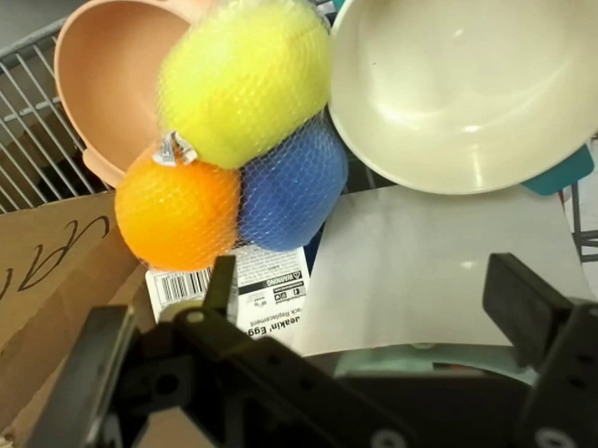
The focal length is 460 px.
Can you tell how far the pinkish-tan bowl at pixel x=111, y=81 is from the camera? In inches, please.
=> The pinkish-tan bowl at pixel x=111, y=81 lies at roughly 11.4 in from the camera.
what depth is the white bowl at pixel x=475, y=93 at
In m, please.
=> The depth of the white bowl at pixel x=475, y=93 is 0.241 m.
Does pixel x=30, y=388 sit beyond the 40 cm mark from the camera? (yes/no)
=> no
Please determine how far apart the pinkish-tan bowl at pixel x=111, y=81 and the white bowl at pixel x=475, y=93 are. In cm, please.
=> The Euclidean distance from the pinkish-tan bowl at pixel x=111, y=81 to the white bowl at pixel x=475, y=93 measures 21.9 cm.
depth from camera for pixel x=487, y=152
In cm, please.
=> In camera coordinates, pixel x=487, y=152 has a depth of 24.5 cm.
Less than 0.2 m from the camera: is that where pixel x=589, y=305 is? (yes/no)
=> yes
